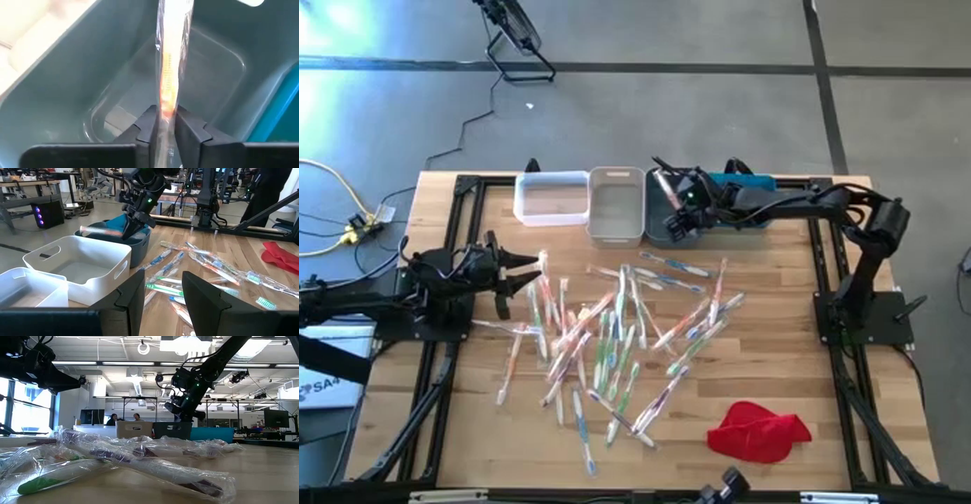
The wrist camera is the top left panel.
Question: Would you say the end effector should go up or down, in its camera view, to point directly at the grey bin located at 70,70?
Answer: Up

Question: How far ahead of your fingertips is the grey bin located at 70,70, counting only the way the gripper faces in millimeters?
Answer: 23 mm

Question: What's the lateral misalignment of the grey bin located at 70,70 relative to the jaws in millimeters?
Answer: 77 mm to the left

